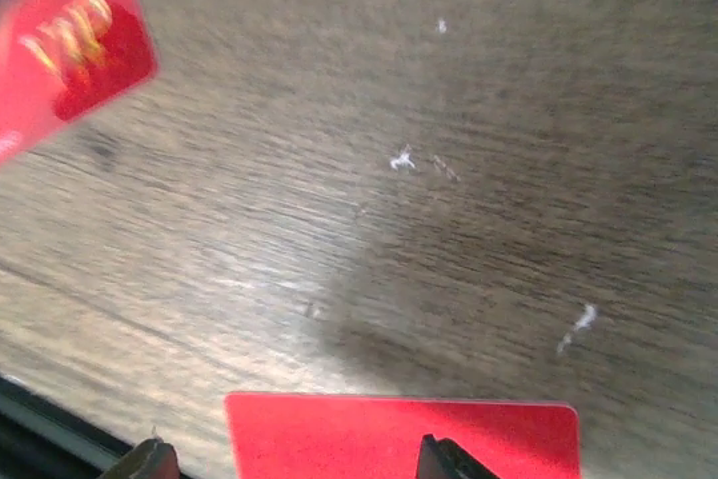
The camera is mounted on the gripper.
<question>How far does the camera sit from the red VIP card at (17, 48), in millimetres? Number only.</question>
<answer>140</answer>
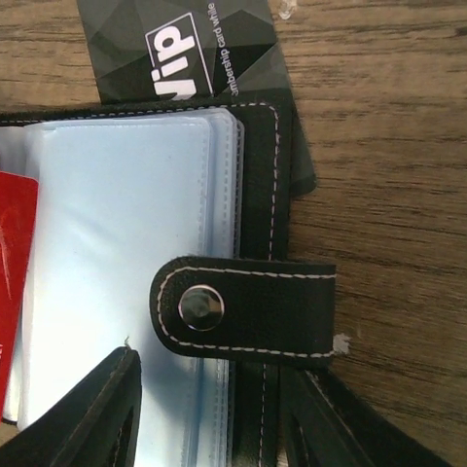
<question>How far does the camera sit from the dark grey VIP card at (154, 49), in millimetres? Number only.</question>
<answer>108</answer>
